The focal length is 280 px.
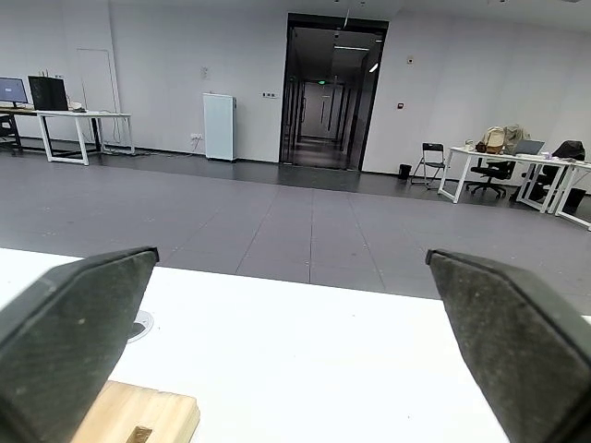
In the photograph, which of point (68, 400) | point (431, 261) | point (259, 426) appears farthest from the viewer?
point (259, 426)

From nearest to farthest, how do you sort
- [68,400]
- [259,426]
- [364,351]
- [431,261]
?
[68,400]
[431,261]
[259,426]
[364,351]

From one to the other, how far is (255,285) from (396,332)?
207 mm

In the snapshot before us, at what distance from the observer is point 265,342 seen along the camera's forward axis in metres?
0.324

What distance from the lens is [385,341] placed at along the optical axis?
1.130 feet

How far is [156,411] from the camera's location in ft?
0.714

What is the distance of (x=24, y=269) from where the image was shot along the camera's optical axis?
1.325 feet

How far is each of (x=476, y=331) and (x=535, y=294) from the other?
2.0 centimetres

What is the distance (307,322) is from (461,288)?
29.9cm

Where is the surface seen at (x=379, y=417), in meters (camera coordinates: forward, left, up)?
(0.255, -0.078, -0.164)

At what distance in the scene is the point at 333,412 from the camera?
0.256 m

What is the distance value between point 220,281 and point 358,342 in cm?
22.0

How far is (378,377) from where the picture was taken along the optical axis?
11.61 inches

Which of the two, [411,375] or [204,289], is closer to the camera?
[411,375]

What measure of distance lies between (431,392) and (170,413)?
245 millimetres

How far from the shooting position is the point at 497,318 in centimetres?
6.6

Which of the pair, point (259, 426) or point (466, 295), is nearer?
point (466, 295)

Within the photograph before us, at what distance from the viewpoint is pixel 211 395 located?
0.847ft

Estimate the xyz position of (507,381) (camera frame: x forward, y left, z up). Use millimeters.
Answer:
(63, -48, -32)

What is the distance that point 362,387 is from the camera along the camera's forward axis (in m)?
0.283

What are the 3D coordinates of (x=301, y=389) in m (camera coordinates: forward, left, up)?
(0.273, -0.007, -0.148)

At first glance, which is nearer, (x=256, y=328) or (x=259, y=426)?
(x=259, y=426)
